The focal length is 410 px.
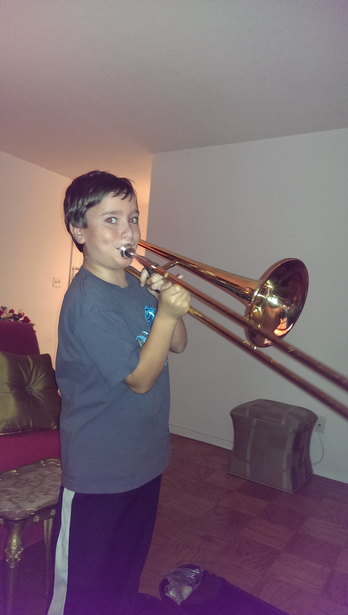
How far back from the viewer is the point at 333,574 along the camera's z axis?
175 centimetres

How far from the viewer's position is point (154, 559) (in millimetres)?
1732

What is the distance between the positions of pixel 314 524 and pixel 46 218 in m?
3.89

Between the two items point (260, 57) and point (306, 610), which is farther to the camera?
point (260, 57)

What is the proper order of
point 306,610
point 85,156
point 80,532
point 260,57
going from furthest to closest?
point 85,156 > point 260,57 > point 306,610 > point 80,532

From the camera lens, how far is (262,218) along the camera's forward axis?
3205 mm

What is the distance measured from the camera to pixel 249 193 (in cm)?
328

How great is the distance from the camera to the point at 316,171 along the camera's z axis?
2967 millimetres

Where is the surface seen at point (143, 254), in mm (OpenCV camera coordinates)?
(-368, -632, 4906)

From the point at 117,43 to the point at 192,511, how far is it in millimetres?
2551

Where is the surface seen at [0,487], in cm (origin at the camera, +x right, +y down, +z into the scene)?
(-58, 60, 135)

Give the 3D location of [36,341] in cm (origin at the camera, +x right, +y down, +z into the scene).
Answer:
(-82, 20, 241)

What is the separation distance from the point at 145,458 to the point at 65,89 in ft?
8.84

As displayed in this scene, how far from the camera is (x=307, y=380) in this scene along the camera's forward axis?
2791 mm

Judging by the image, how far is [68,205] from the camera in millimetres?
1010

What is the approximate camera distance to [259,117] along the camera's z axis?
2.89 m

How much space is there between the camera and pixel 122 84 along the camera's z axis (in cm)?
262

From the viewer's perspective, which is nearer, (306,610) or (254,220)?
(306,610)

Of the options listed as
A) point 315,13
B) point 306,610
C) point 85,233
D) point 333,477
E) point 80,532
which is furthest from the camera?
point 333,477

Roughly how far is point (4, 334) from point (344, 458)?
237cm

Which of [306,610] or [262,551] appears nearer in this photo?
[306,610]

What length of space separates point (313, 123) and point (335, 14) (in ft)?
3.49

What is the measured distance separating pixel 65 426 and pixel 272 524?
1690mm
